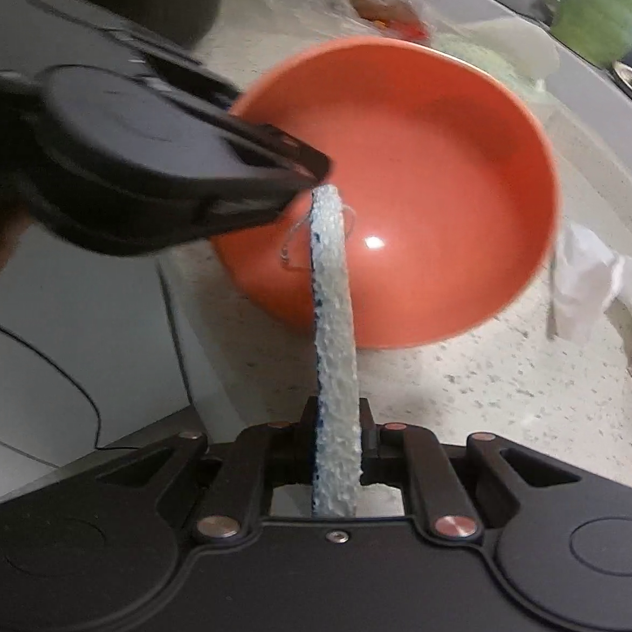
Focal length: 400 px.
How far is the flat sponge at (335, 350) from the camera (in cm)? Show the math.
Actual span ≈ 1.0 cm
Edge pixels: (315, 351), (356, 350)
Span in pixels = √((356 - 315)² + (351 - 350)²) = 41 px
Distance = focal length × actual span / span in pixels = 400 × 1.0 / 41 = 9.8 cm
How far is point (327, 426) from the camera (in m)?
0.093
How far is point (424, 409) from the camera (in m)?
0.191
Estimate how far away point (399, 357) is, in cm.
20.2
